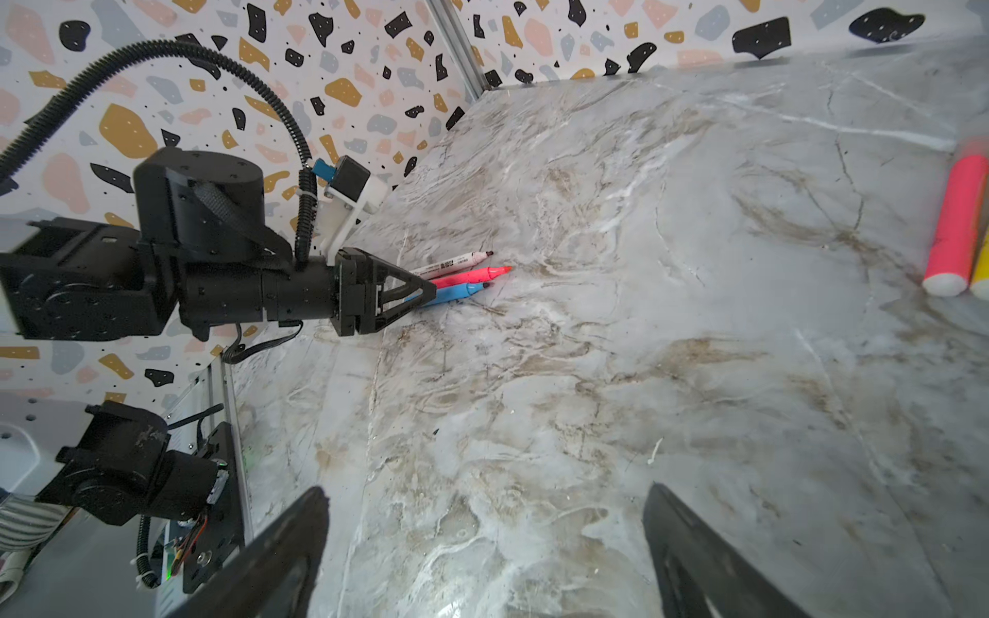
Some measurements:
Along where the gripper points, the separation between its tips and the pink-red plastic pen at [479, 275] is 30.4cm.
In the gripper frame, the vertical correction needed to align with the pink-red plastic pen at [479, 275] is 6.2cm down.
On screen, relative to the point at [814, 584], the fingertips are higher.
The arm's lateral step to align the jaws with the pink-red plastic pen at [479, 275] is 0.5cm to the left.
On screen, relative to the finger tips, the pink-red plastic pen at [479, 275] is higher.
